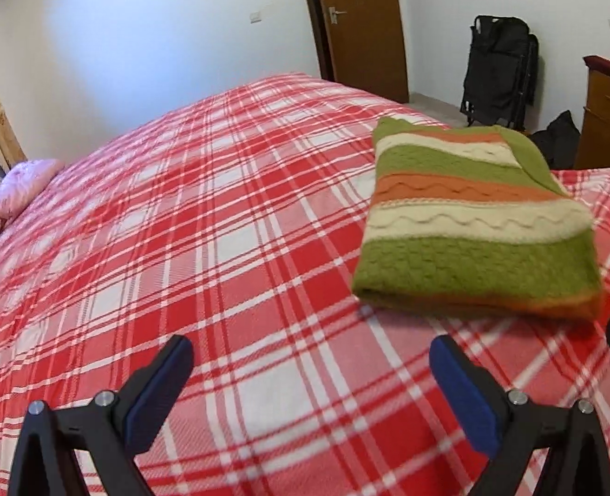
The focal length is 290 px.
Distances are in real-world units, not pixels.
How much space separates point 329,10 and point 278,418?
8.099 ft

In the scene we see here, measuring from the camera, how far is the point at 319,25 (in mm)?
1777

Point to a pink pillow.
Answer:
(21, 185)

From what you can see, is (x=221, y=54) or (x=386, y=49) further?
(x=386, y=49)

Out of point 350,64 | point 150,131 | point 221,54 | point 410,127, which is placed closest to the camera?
point 410,127

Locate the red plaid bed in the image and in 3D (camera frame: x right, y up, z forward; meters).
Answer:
[206, 236], at (-0.108, 0.013, 0.301)

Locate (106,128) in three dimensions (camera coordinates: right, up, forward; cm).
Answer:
(-160.1, 97.5, 172.8)

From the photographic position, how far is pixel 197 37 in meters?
1.612

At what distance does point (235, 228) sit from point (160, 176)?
0.280 meters

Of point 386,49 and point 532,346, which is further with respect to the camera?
point 386,49

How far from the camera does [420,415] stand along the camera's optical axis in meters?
0.136

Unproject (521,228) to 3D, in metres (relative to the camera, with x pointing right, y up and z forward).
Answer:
(0.163, 0.016, 0.168)

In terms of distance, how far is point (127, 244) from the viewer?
0.330 meters

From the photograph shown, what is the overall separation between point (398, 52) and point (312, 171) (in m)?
2.577

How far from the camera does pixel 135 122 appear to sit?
1.816 metres

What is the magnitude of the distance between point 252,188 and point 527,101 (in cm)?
180.2

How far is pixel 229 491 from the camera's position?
4.61 inches

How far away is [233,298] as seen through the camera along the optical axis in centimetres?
23.0

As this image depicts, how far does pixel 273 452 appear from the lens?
135mm
